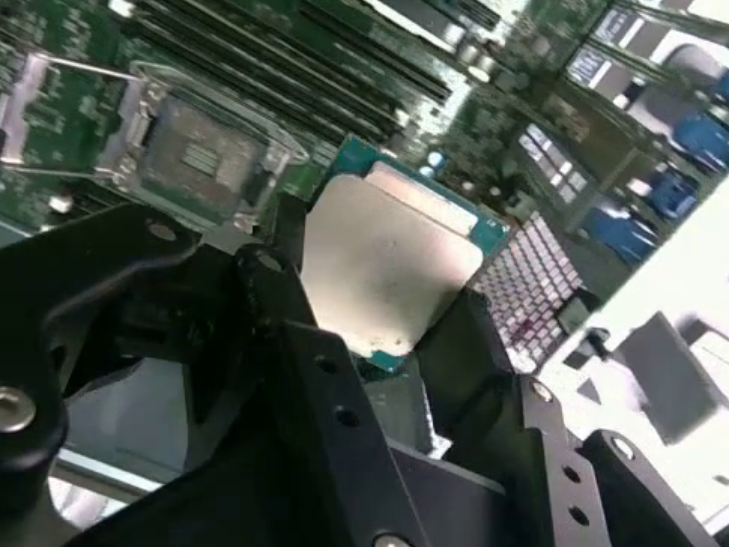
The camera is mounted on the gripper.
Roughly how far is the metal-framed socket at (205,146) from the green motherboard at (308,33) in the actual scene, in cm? 8.3
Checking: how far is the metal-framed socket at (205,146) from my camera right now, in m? 0.328
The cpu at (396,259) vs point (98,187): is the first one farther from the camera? no
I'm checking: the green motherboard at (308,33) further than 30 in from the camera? no
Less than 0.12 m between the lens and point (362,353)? no
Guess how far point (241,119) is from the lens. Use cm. 32.2
